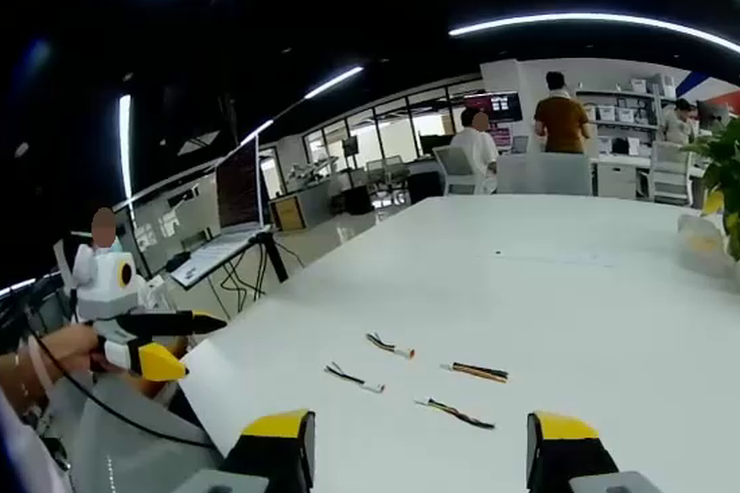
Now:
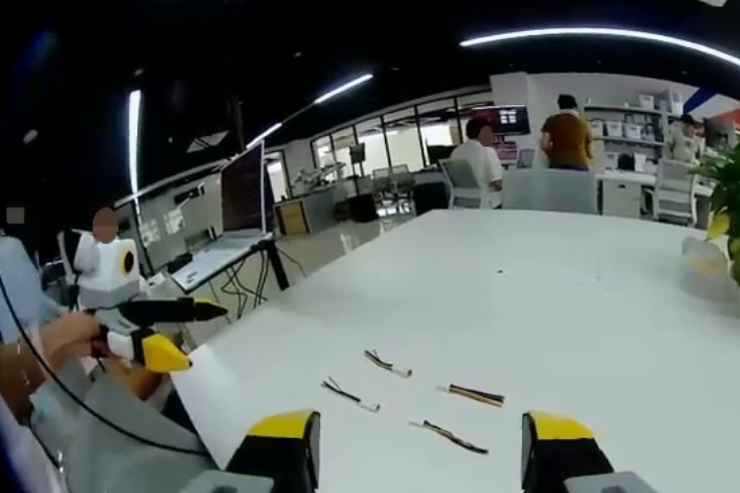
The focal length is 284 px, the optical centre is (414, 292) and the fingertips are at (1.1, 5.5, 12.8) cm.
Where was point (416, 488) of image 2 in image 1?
[423, 466]
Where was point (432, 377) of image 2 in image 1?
[435, 357]
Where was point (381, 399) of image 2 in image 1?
[385, 380]
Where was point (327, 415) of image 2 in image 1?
[331, 399]
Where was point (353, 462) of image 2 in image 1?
[358, 444]
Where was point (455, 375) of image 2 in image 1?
[457, 353]
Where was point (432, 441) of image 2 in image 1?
[436, 418]
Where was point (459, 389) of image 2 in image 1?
[463, 366]
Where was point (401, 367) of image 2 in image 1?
[404, 347]
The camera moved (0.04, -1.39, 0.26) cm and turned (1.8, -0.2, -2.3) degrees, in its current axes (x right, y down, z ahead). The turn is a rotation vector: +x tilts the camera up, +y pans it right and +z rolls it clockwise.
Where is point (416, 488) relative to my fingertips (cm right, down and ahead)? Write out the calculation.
Same point in image 1: (423, 466)
Lens distortion: too large to triangulate
Depth by eye ≈ 22.2 cm
Right of the camera ≈ 0.2 cm
Down from the camera ≈ 18.5 cm
Offset = (right, down, depth) - fingertips = (0.2, 18.5, 22.2) - (1.1, 5.5, 12.8) = (-0.9, 13.0, 9.4) cm
Between the fingers? no
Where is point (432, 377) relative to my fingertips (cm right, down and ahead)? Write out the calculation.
Same point in image 1: (435, 357)
Lens distortion: too large to triangulate
Depth by eye ≈ 35.9 cm
Right of the camera ≈ 2.4 cm
Down from the camera ≈ 11.1 cm
Offset = (right, down, depth) - fingertips = (2.4, 11.1, 35.9) - (1.1, 5.5, 12.8) = (1.3, 5.6, 23.1) cm
Between the fingers? no
